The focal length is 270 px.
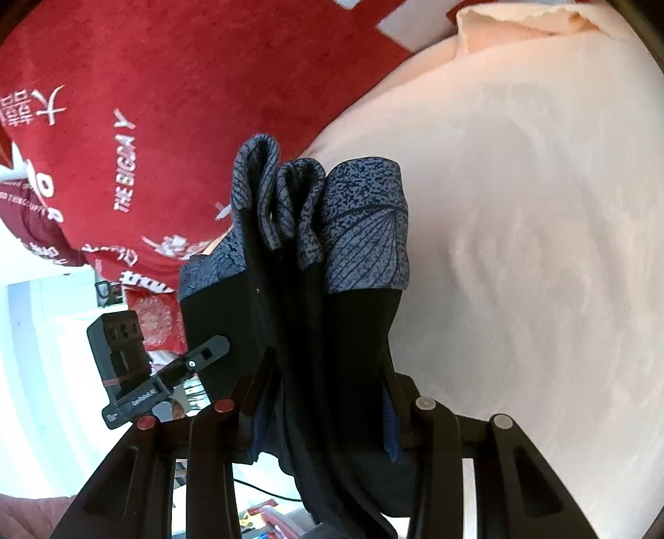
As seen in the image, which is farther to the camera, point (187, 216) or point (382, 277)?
point (187, 216)

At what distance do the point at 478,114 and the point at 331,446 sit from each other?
190mm

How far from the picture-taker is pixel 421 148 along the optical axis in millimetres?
164

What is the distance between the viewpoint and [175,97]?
0.172m

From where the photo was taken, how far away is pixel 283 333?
92mm

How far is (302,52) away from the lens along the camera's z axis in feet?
0.459

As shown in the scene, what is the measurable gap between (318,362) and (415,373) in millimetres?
106

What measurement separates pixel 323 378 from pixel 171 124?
0.267m

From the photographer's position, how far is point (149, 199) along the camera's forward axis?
0.353 m

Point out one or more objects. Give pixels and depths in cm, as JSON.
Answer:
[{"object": "pants", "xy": [347, 333], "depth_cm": 8.9}]

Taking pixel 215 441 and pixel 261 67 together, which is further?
pixel 261 67

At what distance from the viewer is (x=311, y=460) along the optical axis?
0.085 m

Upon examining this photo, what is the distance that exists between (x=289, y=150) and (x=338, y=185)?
175 millimetres

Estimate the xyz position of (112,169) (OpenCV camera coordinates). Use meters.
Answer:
(-0.322, -0.155, 0.283)

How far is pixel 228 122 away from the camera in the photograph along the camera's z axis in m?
0.202

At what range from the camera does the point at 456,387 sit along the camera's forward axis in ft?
0.468

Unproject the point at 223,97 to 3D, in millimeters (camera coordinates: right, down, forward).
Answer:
(-86, -141, 174)

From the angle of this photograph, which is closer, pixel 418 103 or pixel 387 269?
pixel 387 269
